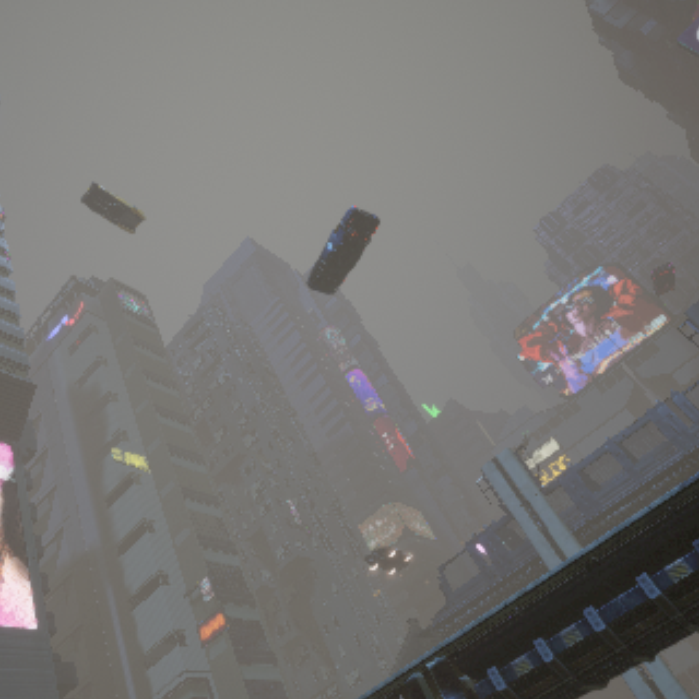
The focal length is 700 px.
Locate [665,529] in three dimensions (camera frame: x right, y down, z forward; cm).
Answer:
(654, 390, 1535)

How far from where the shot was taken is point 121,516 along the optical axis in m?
67.3

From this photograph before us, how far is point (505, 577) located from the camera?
41.7 metres

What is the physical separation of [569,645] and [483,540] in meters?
28.8

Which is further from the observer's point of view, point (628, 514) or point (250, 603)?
point (250, 603)

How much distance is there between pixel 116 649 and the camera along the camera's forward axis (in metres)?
60.7

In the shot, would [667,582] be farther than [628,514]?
No

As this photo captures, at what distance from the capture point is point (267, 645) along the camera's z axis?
202ft

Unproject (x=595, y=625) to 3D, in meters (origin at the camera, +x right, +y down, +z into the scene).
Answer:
(5.26, 6.10, 15.45)

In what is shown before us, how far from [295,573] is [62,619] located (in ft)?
85.1

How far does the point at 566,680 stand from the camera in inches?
620

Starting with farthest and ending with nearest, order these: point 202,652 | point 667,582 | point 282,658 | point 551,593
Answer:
point 282,658 → point 202,652 → point 551,593 → point 667,582

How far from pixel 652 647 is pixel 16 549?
3894 centimetres

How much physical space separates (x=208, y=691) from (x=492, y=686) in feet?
156

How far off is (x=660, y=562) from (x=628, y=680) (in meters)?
24.4

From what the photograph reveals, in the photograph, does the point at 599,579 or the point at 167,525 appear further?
the point at 167,525

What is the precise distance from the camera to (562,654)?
15952 millimetres

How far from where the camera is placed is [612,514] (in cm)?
4029

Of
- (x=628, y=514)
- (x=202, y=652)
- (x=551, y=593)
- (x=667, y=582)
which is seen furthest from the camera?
(x=202, y=652)

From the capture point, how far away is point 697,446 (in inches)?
1529

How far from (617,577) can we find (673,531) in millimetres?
1531

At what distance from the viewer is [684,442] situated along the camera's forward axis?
3964 centimetres

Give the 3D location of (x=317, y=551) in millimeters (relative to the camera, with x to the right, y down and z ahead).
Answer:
(-3853, 23052, 76918)
